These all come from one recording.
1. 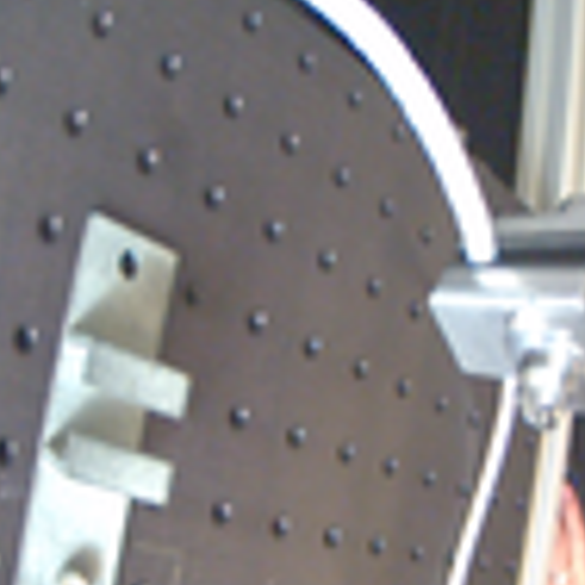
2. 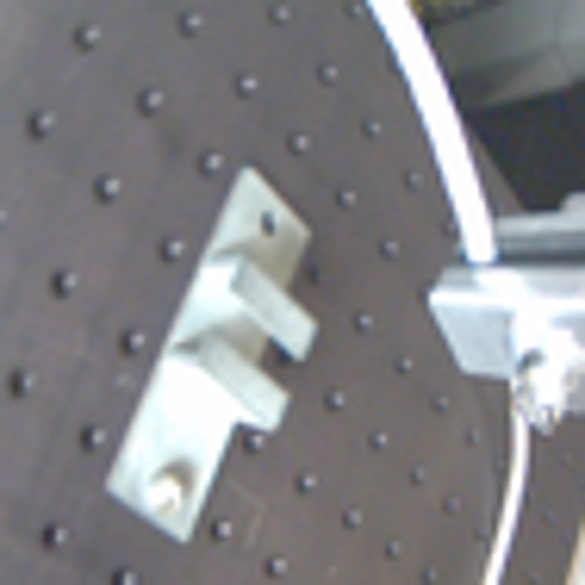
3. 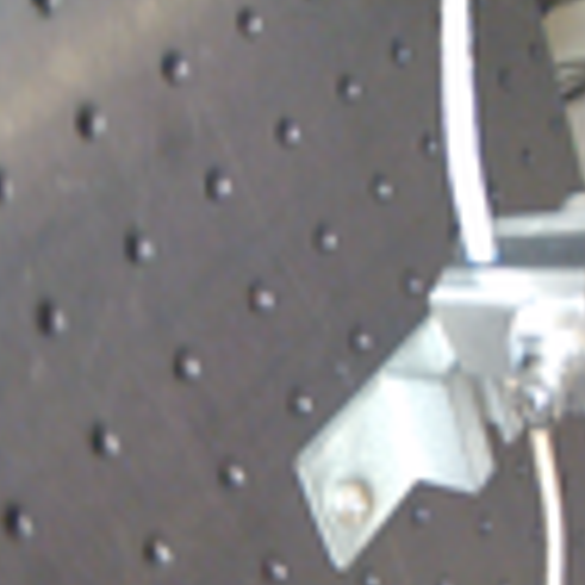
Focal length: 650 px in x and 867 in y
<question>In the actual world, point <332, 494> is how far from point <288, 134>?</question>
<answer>Around 76 mm.</answer>
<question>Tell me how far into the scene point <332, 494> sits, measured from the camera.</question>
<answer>Roughly 177 mm from the viewpoint.</answer>
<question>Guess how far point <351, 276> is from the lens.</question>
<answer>Close to 187 mm.</answer>
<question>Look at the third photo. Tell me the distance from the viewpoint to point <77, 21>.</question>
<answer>Roughly 143 mm.</answer>
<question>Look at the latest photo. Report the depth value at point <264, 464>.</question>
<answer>Point <264, 464> sits about 170 mm away.</answer>
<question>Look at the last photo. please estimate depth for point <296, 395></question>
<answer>Point <296, 395> sits about 178 mm away.</answer>
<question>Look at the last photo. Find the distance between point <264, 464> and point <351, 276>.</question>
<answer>Approximately 48 mm.</answer>
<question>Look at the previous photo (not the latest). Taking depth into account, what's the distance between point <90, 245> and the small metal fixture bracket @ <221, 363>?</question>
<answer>Around 47 mm.</answer>
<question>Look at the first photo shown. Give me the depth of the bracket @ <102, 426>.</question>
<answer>About 185 mm.</answer>
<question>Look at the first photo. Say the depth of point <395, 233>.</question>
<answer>Around 261 mm.</answer>
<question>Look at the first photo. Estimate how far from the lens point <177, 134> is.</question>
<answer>I'd estimate 204 mm.</answer>
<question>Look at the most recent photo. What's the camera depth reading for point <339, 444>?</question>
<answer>About 180 mm from the camera.</answer>
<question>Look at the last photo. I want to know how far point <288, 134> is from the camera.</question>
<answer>Depth: 178 mm.</answer>
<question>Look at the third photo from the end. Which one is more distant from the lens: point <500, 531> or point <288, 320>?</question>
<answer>Probably point <500, 531>.</answer>
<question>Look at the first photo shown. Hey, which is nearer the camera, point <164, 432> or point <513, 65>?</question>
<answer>Point <164, 432> is closest.</answer>
